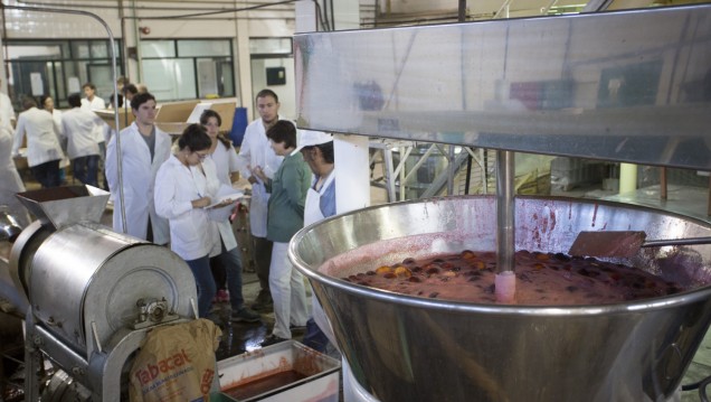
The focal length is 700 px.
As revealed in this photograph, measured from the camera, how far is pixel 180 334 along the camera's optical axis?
2473mm

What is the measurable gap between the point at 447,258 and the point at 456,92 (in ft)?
2.22

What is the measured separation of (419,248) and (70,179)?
29.9ft

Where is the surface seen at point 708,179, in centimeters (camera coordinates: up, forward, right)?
(20, 657, 330)

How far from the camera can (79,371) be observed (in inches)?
100

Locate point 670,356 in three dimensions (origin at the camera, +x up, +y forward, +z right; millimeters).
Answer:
(-223, 1008, 452)

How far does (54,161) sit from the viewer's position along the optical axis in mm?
8203

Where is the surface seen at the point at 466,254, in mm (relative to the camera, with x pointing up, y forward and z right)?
(-119, 1562, 248)

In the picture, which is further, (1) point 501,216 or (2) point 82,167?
(2) point 82,167

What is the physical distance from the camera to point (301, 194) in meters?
4.00

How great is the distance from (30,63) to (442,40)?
1095 cm

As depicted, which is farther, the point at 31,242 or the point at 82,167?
the point at 82,167

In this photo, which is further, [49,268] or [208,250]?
[208,250]

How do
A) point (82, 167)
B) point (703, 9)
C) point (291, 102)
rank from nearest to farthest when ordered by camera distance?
1. point (703, 9)
2. point (82, 167)
3. point (291, 102)

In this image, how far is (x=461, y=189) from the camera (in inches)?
267

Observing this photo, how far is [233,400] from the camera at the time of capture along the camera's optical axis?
8.68 ft

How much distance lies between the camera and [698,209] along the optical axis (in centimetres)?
596

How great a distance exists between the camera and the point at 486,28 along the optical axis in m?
0.91

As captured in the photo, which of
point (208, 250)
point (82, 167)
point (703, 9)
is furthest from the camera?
point (82, 167)

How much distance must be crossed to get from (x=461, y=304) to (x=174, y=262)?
74.3 inches

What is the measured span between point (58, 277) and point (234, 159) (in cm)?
258

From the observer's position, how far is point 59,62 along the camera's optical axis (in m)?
10.9

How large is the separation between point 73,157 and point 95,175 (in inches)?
19.1
